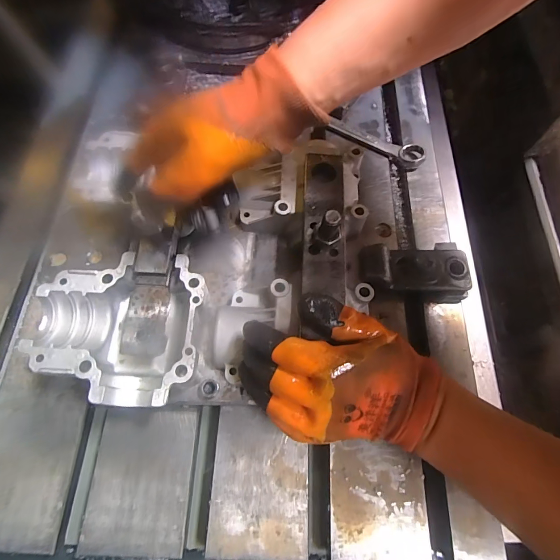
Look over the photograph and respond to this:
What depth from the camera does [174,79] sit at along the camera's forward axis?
1.648ft

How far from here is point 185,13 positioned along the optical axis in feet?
1.58

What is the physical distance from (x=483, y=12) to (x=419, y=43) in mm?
46

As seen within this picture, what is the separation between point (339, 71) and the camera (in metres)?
0.24

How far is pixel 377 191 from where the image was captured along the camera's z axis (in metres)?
0.45

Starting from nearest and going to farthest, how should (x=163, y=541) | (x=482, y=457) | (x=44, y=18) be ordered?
(x=482, y=457), (x=163, y=541), (x=44, y=18)

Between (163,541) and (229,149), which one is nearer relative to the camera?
(229,149)

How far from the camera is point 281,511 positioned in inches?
12.22

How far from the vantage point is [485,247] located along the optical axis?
732 millimetres

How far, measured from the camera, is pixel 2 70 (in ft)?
3.79

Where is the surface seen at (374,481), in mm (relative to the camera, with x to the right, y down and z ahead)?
(88, 188, 326)

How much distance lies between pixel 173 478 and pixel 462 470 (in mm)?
242

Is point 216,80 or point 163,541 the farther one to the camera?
point 216,80

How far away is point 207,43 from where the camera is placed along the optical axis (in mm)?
500

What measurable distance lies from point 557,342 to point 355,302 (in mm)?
428

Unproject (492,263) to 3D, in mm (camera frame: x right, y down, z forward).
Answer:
(432, -34, 709)

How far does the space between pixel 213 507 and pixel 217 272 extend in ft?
0.73

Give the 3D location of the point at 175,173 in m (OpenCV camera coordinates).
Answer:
(-0.075, -0.076, 0.250)

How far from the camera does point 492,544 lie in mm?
304

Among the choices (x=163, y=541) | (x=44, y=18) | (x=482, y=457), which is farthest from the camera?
(x=44, y=18)

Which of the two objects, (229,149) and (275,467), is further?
(275,467)

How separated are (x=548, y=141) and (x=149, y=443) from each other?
702 millimetres

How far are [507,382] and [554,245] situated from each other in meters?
0.28
